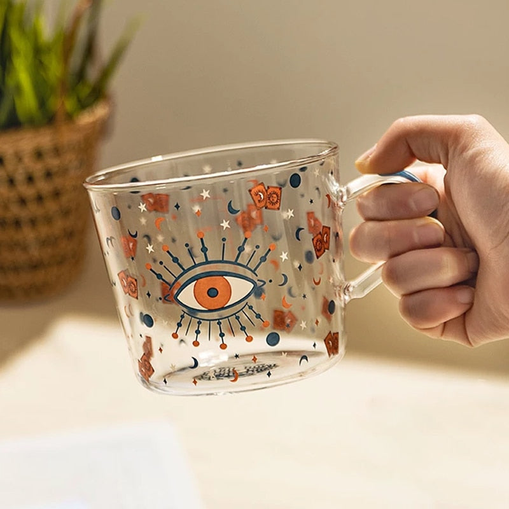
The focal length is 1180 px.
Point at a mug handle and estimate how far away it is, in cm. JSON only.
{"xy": [352, 194], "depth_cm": 47.3}
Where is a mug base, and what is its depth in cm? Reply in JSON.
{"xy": [242, 373], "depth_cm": 46.0}
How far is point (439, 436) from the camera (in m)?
0.592
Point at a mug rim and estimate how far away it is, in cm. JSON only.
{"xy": [282, 165], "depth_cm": 42.8}
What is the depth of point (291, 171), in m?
0.432
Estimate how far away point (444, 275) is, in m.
0.508
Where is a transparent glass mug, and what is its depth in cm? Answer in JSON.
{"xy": [230, 262], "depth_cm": 43.9}
